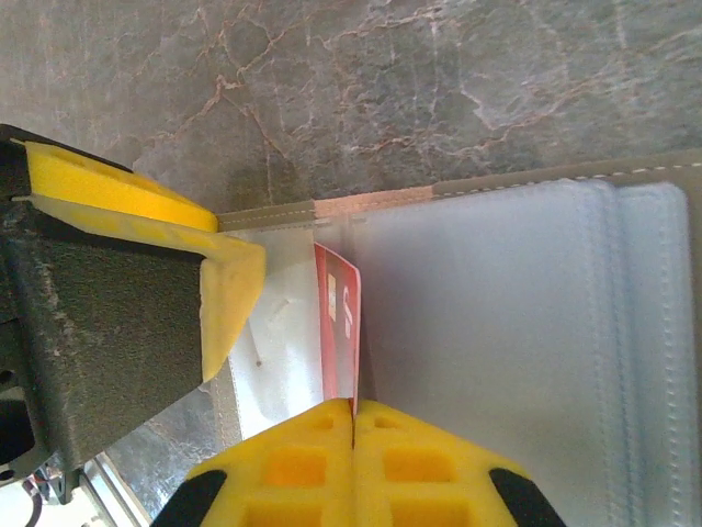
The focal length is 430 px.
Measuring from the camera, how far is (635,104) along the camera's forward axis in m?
0.078

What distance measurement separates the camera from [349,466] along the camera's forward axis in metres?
0.065

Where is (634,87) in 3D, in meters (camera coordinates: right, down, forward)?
(0.051, -0.031, 0.077)

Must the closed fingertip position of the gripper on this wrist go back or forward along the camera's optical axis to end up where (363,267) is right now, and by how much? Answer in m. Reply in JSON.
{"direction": "forward", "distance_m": 0.027}

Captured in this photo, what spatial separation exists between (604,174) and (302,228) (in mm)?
85

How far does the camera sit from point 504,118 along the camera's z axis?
93 mm

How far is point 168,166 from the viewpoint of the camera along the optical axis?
0.185 metres

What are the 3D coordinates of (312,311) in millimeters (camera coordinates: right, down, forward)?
(-13, 16, 131)

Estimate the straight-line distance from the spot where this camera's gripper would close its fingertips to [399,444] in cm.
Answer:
2.3

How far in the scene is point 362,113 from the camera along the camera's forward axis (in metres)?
0.117

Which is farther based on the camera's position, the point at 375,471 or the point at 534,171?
the point at 534,171

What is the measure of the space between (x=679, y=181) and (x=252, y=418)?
0.484 ft

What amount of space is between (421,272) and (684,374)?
0.186 ft

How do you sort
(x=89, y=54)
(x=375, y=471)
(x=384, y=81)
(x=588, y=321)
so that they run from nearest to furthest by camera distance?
(x=375, y=471) → (x=588, y=321) → (x=384, y=81) → (x=89, y=54)

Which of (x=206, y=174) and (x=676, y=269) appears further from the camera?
(x=206, y=174)

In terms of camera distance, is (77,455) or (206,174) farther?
(206,174)

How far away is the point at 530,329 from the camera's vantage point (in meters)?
0.095

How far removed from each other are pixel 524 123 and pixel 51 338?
0.105 meters

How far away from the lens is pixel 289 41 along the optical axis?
0.430 ft

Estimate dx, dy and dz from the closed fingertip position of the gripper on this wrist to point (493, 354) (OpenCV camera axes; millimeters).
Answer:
(32, -13, 8)

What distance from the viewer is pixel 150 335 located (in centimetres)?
9.7

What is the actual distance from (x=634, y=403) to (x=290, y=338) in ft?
0.308

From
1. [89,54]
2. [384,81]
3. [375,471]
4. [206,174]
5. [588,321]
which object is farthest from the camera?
[89,54]

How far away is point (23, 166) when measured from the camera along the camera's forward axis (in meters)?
0.121

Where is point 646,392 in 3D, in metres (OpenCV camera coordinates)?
(0.056, 0.026, 0.082)

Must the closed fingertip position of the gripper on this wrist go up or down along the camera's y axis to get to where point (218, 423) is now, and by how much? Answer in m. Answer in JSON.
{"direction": "down", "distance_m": 0.035}
